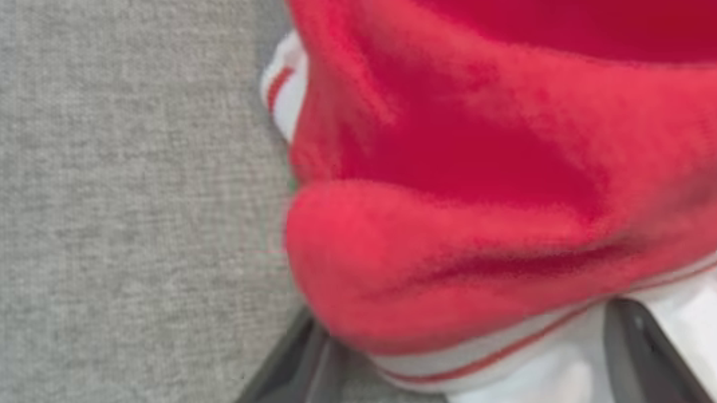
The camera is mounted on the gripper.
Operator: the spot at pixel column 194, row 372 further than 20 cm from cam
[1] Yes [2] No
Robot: [2]
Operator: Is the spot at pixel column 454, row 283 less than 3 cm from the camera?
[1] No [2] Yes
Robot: [1]
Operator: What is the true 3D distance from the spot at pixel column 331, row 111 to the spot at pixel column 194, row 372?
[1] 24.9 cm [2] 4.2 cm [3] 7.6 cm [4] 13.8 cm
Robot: [2]
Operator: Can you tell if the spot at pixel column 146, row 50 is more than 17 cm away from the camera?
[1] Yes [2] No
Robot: [2]
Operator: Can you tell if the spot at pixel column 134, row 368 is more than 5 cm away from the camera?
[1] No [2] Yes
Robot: [2]
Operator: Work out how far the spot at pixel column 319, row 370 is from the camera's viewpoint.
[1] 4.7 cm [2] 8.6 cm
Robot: [2]
